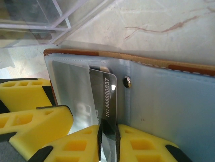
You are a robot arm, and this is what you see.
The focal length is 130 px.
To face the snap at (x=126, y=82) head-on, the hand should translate 1.0 cm to the right and 4.1 cm up.
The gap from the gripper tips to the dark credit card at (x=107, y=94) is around 3.1 cm.
